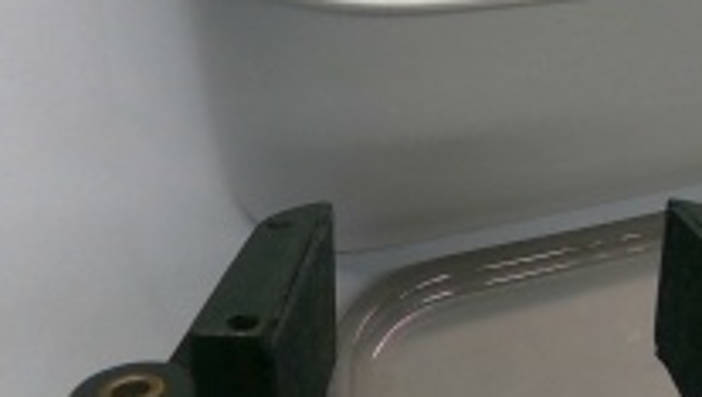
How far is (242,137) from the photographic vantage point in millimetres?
160

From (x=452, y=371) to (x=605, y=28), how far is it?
80 millimetres

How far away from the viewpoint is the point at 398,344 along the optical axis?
0.548 feet

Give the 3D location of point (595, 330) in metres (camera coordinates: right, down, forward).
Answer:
(0.059, 0.032, 0.171)

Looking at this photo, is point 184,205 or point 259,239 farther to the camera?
point 184,205

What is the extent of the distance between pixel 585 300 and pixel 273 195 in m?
0.080

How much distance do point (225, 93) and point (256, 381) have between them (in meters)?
0.093

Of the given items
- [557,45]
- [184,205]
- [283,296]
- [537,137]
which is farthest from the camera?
[184,205]

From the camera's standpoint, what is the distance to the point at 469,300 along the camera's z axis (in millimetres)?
176

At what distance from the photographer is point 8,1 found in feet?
0.805

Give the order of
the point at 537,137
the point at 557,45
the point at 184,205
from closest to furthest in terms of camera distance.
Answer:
the point at 557,45
the point at 537,137
the point at 184,205

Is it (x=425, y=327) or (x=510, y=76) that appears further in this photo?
(x=425, y=327)

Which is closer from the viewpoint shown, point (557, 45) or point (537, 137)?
point (557, 45)

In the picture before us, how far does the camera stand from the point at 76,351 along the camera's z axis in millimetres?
163

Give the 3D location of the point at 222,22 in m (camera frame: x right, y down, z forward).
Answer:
(-0.023, -0.032, 0.136)

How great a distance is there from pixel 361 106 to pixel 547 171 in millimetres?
57

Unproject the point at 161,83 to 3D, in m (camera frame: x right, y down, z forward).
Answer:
(-0.055, -0.034, 0.223)

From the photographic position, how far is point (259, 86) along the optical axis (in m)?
0.143

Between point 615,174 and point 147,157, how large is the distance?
0.403 ft

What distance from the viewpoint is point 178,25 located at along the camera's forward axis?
0.241m

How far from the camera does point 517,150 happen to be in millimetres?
164

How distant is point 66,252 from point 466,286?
0.312 feet

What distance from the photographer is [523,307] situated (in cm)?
17.5
